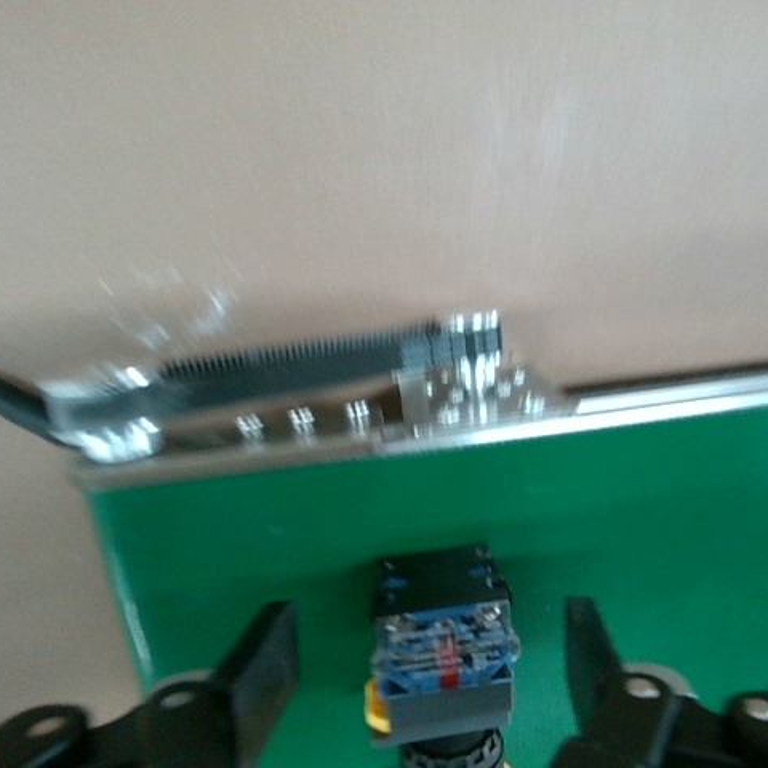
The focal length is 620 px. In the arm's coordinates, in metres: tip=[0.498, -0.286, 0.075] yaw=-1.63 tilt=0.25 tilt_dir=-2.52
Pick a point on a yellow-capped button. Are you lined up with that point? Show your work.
Yellow-capped button: at (442, 642)
Spot straight below the gripper: (431, 625)
Error right in the image ~ 0.002 m
Error up in the image ~ 0.000 m
Image right, in the arm's axes = (cos(yaw), sin(yaw)) = (cos(-1.63), sin(-1.63)) = (-0.059, -0.998)
Image up, in the arm's axes = (-sin(yaw), cos(yaw)) = (0.998, -0.059)
Move = error right * image right + error up * image up = 0.002 * (-0.059, -0.998) + 0.000 * (0.998, -0.059) = (0.000, -0.002) m
Target = tip + move = (0.498, -0.286) + (0.000, -0.002) = (0.498, -0.288) m
Distance to move = sqrt(0.000**2 + (-0.002)**2) = 0.002 m
Lined up (within 0.02 m)? 0.002 < 0.02, so yes
